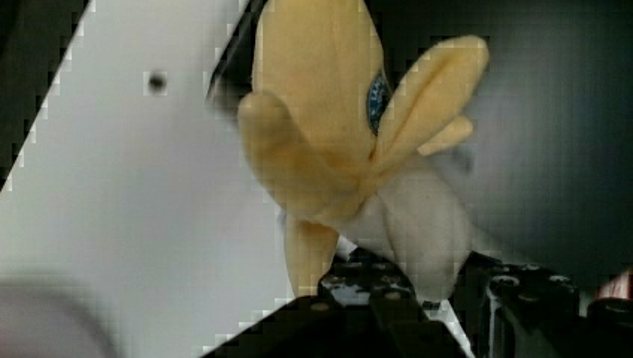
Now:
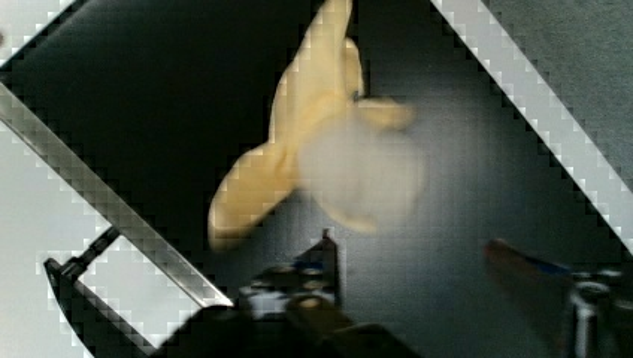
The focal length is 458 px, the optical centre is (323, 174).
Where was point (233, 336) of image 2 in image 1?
on the gripper
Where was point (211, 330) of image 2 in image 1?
on the gripper
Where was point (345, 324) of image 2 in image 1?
on the gripper
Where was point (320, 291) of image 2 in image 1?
on the gripper
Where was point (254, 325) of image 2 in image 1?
on the gripper
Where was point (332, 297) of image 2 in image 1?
on the gripper
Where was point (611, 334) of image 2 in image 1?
on the gripper
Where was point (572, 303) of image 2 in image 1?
on the gripper
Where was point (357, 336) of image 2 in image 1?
on the gripper
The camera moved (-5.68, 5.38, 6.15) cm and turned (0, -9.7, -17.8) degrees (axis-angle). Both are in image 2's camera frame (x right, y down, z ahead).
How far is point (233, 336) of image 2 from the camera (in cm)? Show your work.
Same point in image 1: it moves with the camera, so can't triangulate
Depth: about 9.5 cm
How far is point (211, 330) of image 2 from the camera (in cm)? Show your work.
Same point in image 1: it moves with the camera, so can't triangulate
Depth: about 9.7 cm
